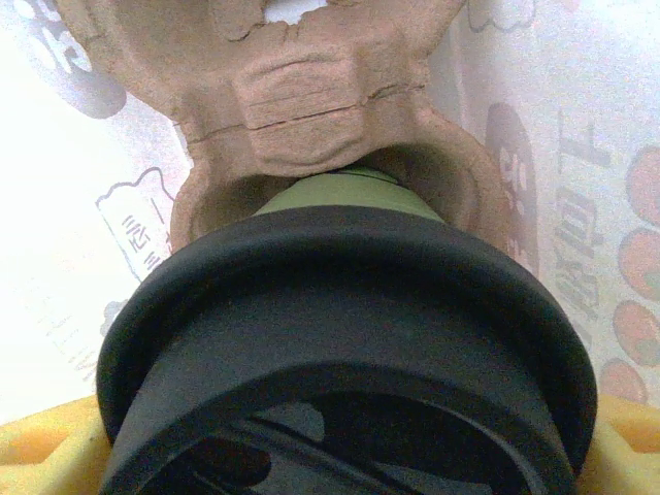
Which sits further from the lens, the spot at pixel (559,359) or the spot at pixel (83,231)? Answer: spot at pixel (83,231)
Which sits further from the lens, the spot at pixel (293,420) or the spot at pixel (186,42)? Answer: spot at pixel (186,42)
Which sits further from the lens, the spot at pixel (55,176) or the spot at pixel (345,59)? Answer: spot at pixel (55,176)
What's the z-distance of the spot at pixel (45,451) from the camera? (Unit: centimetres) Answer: 7.0
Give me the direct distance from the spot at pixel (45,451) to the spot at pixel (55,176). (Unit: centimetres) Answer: 13.6
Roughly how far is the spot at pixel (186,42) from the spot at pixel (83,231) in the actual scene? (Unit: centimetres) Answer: 10.1
